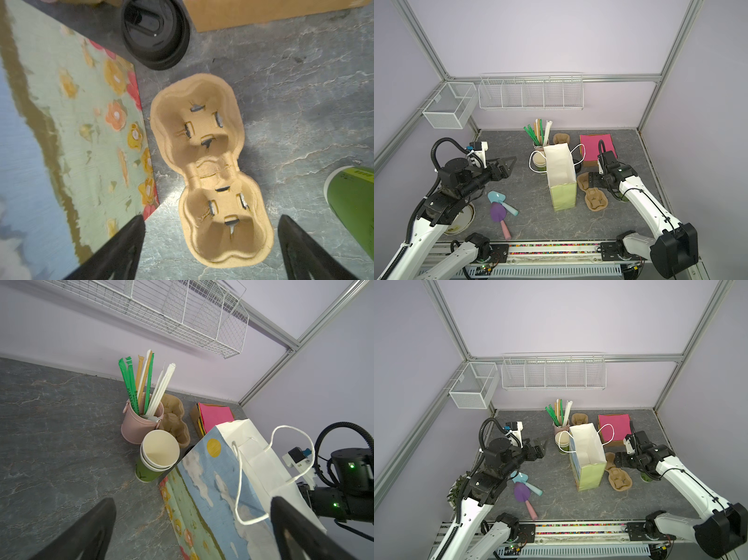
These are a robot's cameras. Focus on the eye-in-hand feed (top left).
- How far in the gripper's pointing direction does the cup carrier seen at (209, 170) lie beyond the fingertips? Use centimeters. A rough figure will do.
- 9 centimeters
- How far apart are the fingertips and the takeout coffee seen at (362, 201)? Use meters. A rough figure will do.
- 0.14 meters
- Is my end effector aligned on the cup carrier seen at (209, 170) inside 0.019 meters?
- no
